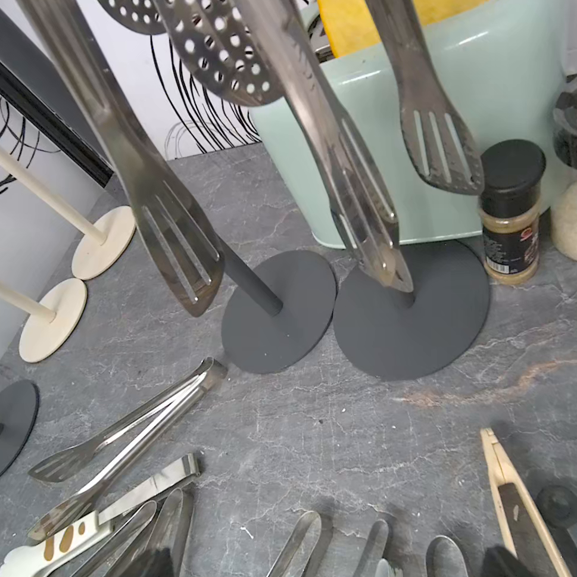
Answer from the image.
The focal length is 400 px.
Q: Looking through the camera, how would the spice jar at (512, 159) have to move, left/right, up/down and forward/back, to end up at the mint-green appliance at (497, 47)?
A: 0.7 inches to the left, 2.0 inches up, 0.8 inches back
Q: With the gripper camera view in mind, would the spice jar be wider than 0.68 inches?
A: yes
